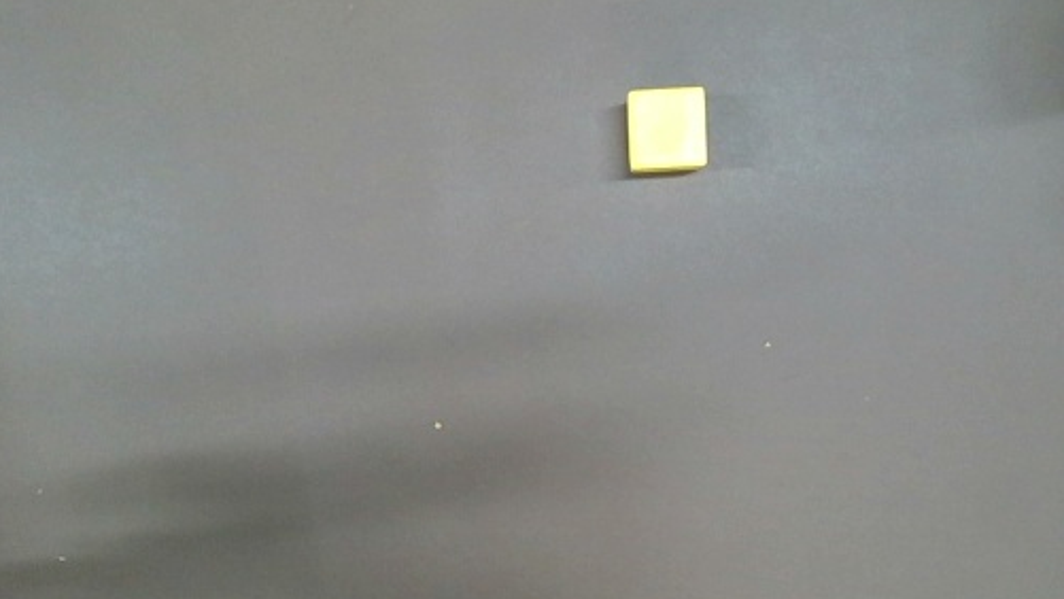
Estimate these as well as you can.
- I'd like to know the width of the yellow block. No need to be exact.
- about 5 cm
- I want to know how far the yellow block is from the camera. No need to be exact.
- about 51 cm
